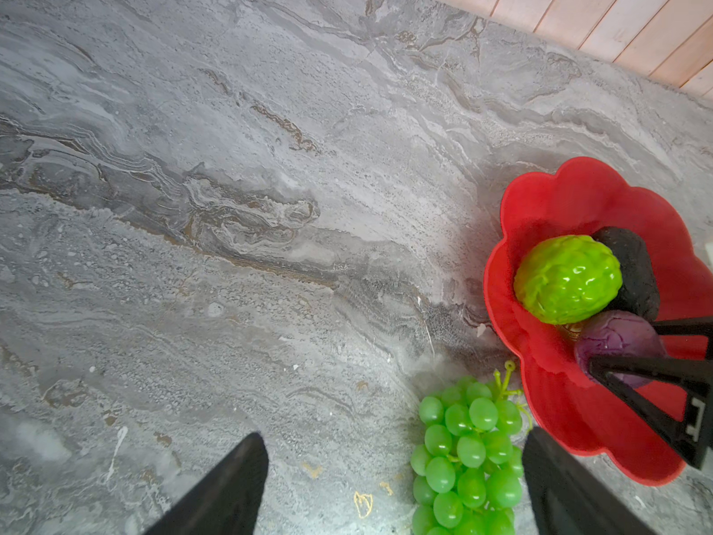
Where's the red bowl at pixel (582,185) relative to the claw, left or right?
Right, no doubt.
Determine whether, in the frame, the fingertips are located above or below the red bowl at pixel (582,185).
The fingertips appear below the red bowl at pixel (582,185) in the frame.
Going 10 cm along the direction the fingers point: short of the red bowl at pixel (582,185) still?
Yes
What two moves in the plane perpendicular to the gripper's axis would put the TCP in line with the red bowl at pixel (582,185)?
It's 18.6 cm right and 3.0 cm up.
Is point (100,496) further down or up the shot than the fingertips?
In the shot, point (100,496) appears further down.
